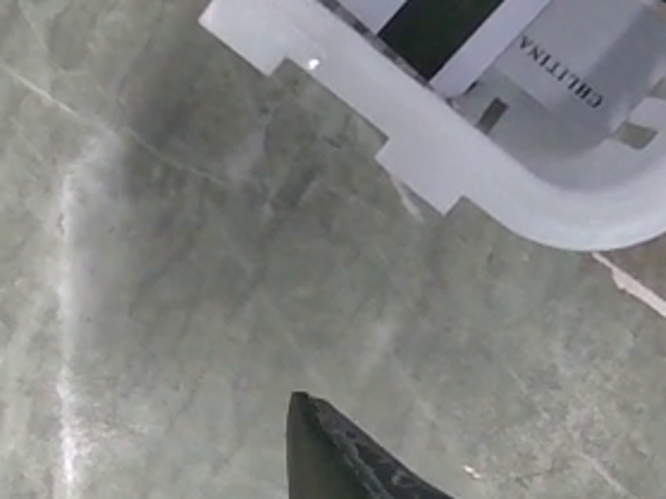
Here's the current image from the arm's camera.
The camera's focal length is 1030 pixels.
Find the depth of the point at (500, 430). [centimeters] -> Somewhere near 21.6 centimeters.
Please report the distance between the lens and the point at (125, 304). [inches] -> 8.3 inches, roughly.
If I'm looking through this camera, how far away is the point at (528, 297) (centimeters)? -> It's about 21.1 centimeters away.
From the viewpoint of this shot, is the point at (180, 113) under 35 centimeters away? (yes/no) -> Yes
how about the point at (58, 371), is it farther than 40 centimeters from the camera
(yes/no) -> No
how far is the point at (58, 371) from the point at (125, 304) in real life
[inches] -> They're about 0.8 inches apart.
